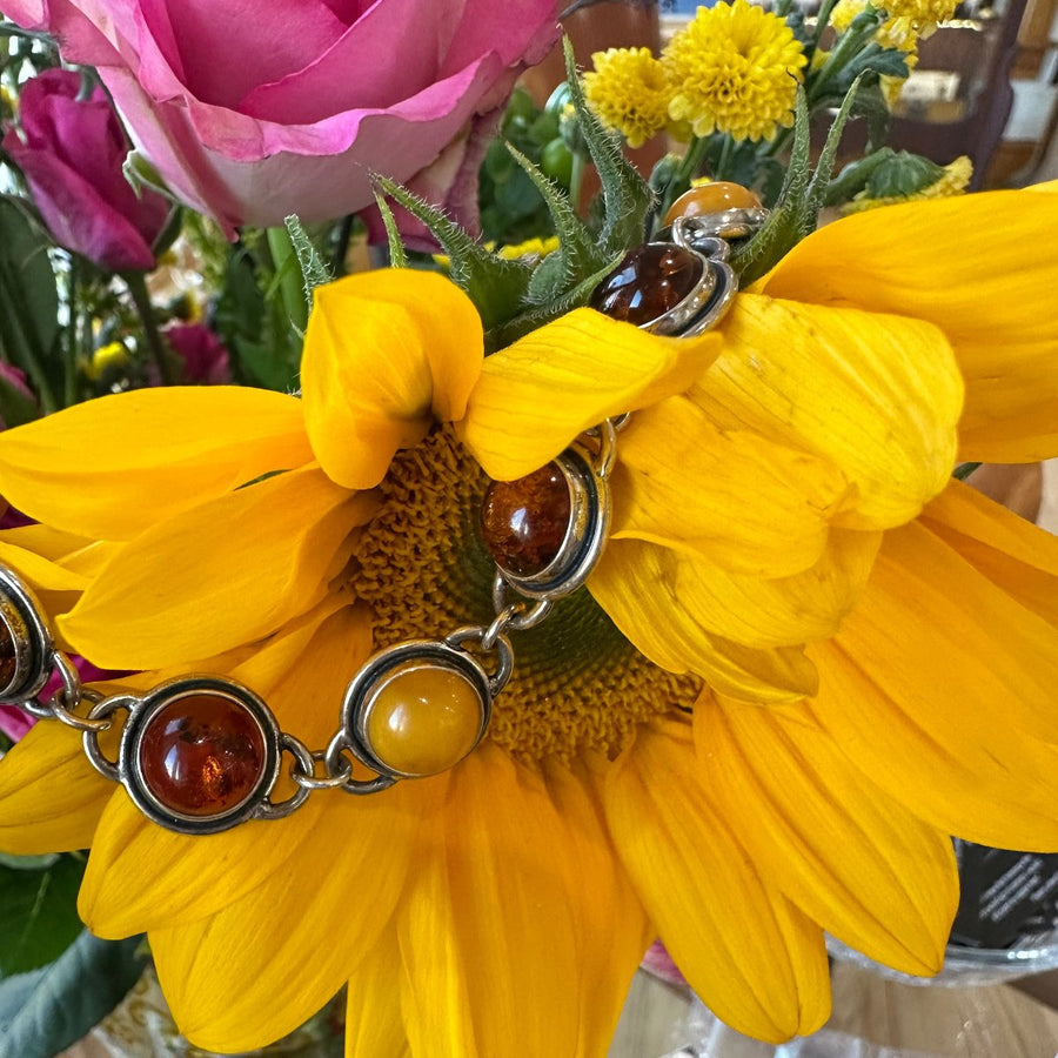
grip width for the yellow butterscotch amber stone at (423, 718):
1 cm
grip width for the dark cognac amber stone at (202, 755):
1 cm
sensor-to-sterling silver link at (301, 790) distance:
14 cm
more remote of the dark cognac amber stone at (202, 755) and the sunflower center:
the sunflower center
